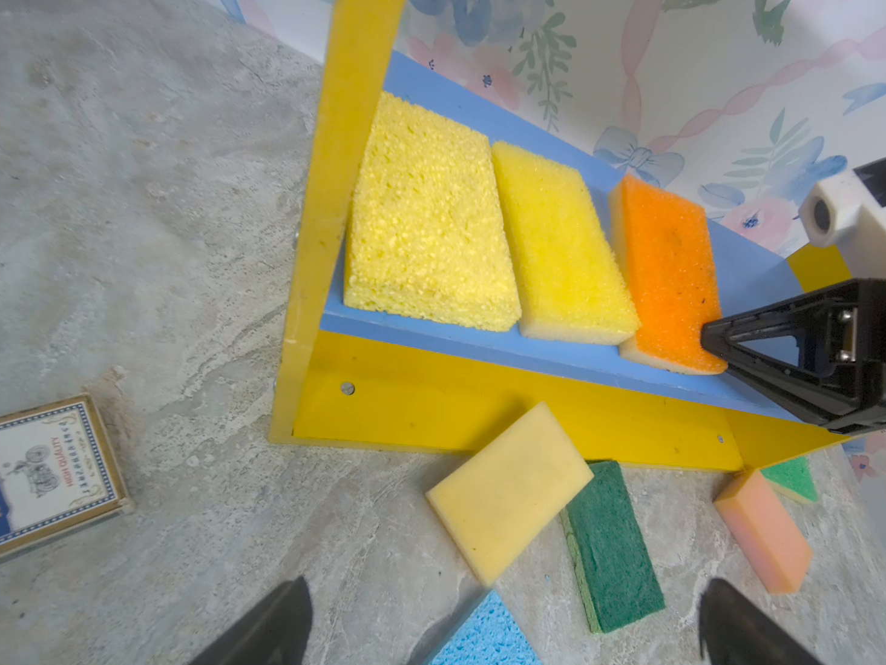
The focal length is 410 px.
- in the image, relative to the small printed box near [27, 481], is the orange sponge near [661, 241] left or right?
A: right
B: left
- A: right
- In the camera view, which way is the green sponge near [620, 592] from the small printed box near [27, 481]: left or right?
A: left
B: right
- B: right
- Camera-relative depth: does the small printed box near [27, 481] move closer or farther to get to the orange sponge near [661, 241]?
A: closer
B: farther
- B: farther
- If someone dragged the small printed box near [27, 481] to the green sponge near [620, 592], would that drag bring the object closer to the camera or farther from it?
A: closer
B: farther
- B: farther
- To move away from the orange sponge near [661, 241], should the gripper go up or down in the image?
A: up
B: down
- B: down
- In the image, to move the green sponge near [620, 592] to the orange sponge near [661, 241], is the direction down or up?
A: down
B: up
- B: up
